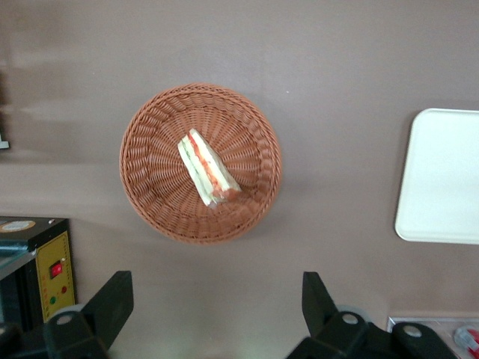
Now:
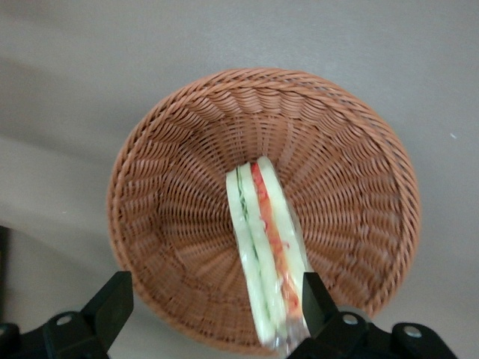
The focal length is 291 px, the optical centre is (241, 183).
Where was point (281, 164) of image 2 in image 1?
[204, 131]
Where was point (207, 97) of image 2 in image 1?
[155, 107]
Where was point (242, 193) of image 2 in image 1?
[186, 149]
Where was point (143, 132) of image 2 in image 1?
[129, 133]
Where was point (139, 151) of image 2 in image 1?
[130, 143]
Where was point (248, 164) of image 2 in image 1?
[186, 135]
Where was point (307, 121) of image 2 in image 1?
[210, 106]
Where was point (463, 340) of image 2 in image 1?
[344, 204]
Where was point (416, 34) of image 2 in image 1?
[247, 49]
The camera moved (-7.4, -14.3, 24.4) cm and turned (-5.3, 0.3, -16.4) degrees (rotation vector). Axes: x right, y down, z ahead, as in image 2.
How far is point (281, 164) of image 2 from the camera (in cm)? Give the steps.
Same point in image 1: (204, 131)
Lens distortion: small
Without the rotation = (204, 131) rotated by (5.3, -0.3, 16.4) degrees = (222, 94)
Disparity in y = 94 - 164 = -70 px
Pixels from centre = 94 - 183 = -89 px
Depth = (focal length * move down - pixels from centre * move ahead) / disparity = (291 * (-14.3) - (-89) * 24.4) / (-70) = (-4161.3 - (-2171.6)) / (-70) = -1989.7 / (-70) = 28.4 cm
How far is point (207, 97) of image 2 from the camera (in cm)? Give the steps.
Same point in image 1: (155, 107)
Lens distortion: small
Without the rotation = (155, 107) rotated by (5.3, -0.3, 16.4) degrees = (180, 55)
Disparity in y = 55 - 97 = -42 px
Pixels from centre = 55 - 183 = -128 px
Depth = (focal length * move down - pixels from centre * move ahead) / disparity = (291 * (-14.3) - (-128) * 24.4) / (-42) = (-4161.3 - (-3123.2)) / (-42) = -1038.1 / (-42) = 24.7 cm
